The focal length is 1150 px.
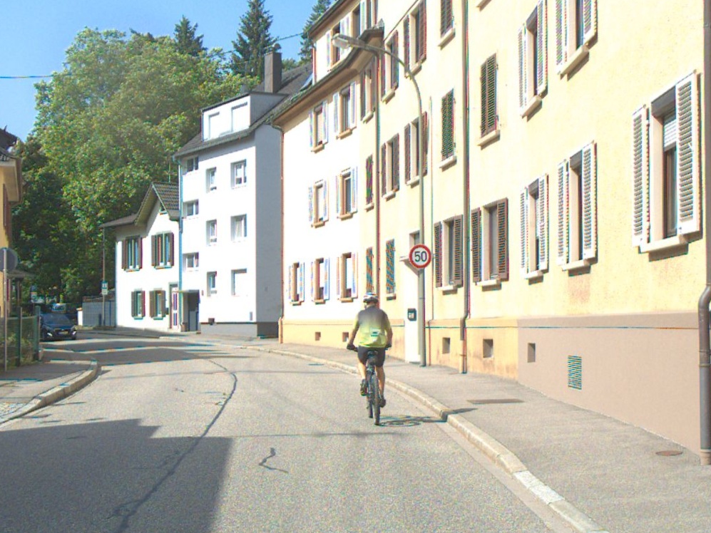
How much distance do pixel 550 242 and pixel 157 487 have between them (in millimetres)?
10545

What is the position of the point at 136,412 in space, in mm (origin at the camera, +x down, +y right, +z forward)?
(2306, -3623, 18881)

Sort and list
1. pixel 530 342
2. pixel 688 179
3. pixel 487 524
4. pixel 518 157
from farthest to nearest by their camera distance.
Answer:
pixel 518 157, pixel 530 342, pixel 688 179, pixel 487 524

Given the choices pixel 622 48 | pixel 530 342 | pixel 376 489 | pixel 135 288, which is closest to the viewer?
pixel 376 489

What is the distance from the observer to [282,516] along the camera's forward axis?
886cm

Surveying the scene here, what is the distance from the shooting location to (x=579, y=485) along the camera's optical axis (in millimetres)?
10142

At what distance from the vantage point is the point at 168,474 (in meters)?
11.0

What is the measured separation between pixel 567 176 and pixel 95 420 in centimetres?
816

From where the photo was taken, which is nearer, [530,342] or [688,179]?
[688,179]

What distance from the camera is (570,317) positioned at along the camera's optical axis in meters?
17.6

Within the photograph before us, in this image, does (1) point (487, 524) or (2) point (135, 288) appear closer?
(1) point (487, 524)

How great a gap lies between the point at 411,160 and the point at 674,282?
64.0ft

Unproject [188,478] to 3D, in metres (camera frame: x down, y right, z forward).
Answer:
(1.89, -1.56, 10.66)

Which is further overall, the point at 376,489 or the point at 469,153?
the point at 469,153

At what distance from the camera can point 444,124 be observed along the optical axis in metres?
28.1

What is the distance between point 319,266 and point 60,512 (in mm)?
36268

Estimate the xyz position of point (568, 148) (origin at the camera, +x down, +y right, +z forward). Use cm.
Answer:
(-172, 326, 1786)

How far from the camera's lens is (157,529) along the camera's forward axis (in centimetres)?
816

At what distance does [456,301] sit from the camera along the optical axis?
26795mm

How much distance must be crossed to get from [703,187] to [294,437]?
5.77 metres

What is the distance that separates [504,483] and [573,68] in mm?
8162

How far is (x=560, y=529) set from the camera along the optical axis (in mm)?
8575

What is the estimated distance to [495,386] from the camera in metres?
21.8
